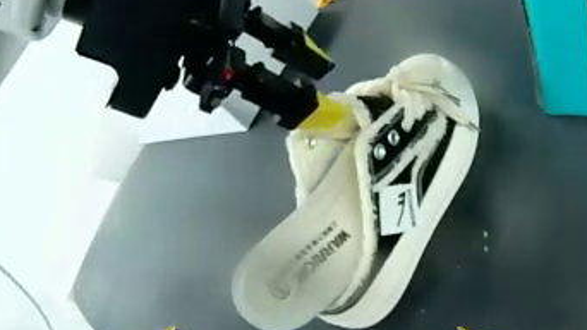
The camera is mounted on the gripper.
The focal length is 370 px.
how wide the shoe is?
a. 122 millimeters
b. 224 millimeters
a
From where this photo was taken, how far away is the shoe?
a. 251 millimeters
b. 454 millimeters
a
